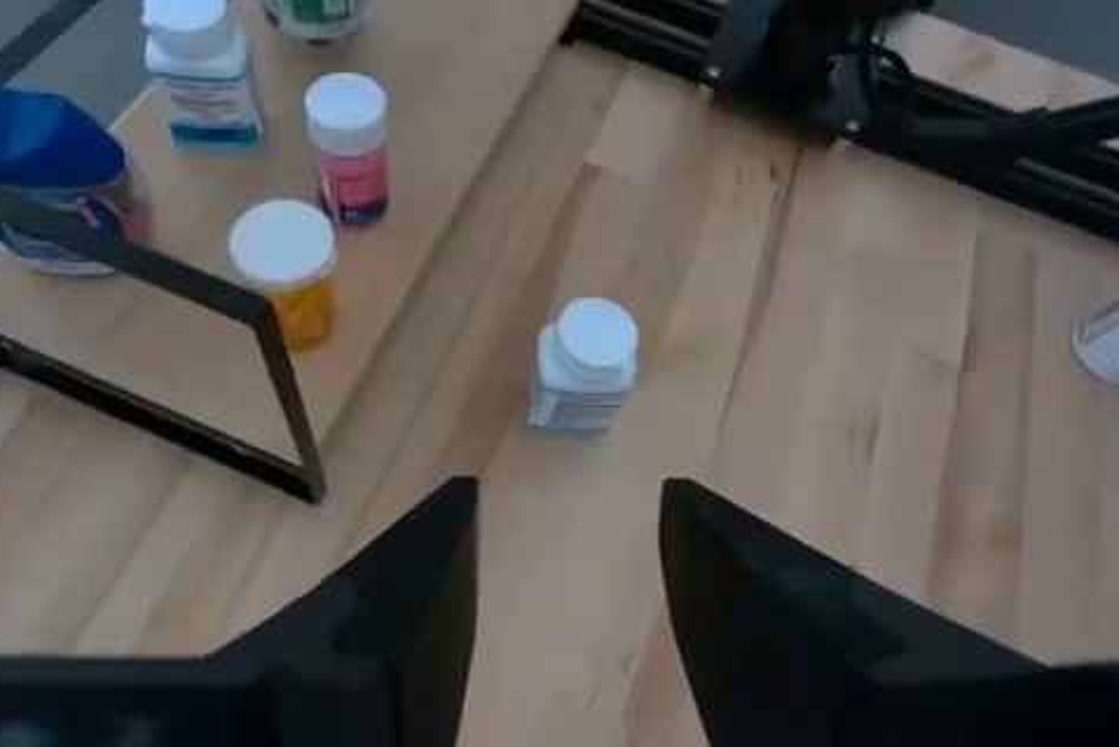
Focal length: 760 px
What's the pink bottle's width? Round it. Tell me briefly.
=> 3 cm
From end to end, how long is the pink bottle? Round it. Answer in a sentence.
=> That's around 8 cm.
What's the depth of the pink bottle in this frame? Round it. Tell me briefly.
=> Somewhere near 36 cm.
